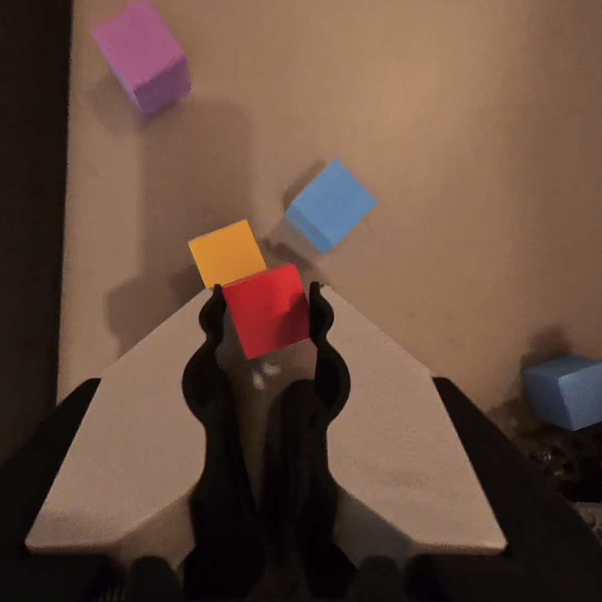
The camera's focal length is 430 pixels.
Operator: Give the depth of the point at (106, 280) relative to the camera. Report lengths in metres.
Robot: 0.189 metres
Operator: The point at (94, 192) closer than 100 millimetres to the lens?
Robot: no
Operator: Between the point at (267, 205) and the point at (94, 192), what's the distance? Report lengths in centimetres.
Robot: 7.6 centimetres
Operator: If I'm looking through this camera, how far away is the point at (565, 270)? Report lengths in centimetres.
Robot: 22.5 centimetres
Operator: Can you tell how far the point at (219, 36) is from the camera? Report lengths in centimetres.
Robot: 20.0 centimetres
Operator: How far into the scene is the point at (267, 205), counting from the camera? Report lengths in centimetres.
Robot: 20.2 centimetres
